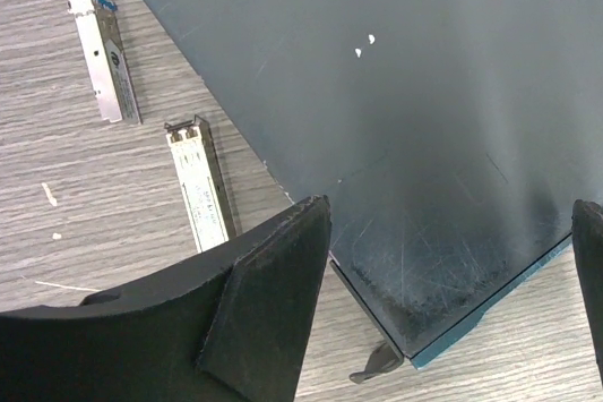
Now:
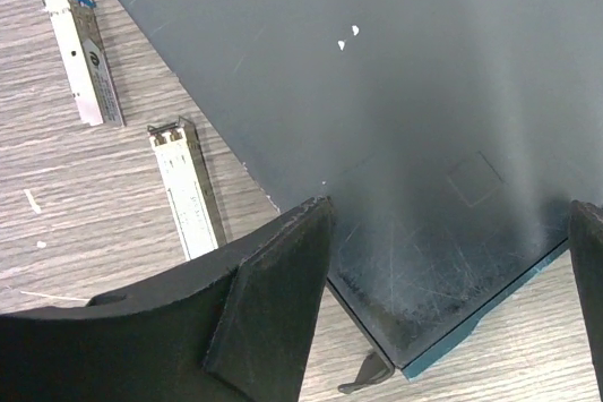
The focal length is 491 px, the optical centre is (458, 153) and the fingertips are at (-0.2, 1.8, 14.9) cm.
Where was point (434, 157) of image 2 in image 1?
[444, 159]
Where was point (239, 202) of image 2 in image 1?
[249, 198]
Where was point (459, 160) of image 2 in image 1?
[468, 161]
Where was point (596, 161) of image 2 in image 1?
[594, 164]
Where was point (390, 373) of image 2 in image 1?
[400, 362]
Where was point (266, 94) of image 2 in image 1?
[285, 95]
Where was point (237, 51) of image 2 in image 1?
[258, 54]
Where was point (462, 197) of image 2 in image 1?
[469, 196]
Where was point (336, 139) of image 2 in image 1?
[351, 140]
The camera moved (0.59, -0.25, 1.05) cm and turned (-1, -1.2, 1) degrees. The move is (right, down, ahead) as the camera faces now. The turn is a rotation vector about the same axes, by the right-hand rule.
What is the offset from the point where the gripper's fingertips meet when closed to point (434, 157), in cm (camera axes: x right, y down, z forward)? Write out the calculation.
In image 1: (444, 159)
Lens distortion: small
With the camera's turn undone = (444, 159) rotated by (1, 1.2, -1) degrees = (454, 151)
Shift in x = 454 − 434 = 20 px
Pixels from centre = 454 − 458 = -4 px
Depth = (focal length × move right − pixels from centre × move ahead) / shift = (491 × 0.59 − (-4) × 1.05) / 20 = (289.69 − (-4.2)) / 20 = 293.89 / 20 = 14.7 cm
Right of the camera = (x − centre x) × depth / focal length = (434 − 458) × 14.7 / 491 = -0.7 cm
Down from the camera = (y − centre y) × depth / focal length = (157 − 153) × 14.7 / 491 = 0.1 cm
From the fingertips = (right, down, depth) − fingertips = (-0.7, 0.1, 14.7) − (-0.2, 1.8, 14.9) = (-0.5, -1.7, -0.2) cm
If I closed now, would that point be between the fingertips? maybe
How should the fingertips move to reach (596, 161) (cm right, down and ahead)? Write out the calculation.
In image 1: (594, 164)
Lens distortion: small
With the camera's turn undone = (594, 164) rotated by (1, 1.2, -1) degrees = (605, 153)
Shift in x = 605 − 596 = 9 px, too small to triangulate
Depth ≈ 15.6 cm
Right of the camera = (x − centre x) × depth / focal length = (596 − 458) × 15.6 / 491 = 4.4 cm
Down from the camera = (y − centre y) × depth / focal length = (161 − 153) × 15.6 / 491 = 0.3 cm
From the fingertips = (right, down, depth) − fingertips = (4.4, 0.3, 15.6) − (-0.2, 1.8, 14.9) = (4.6, -1.5, 0.7) cm
If I closed now, would that point be between the fingertips? no
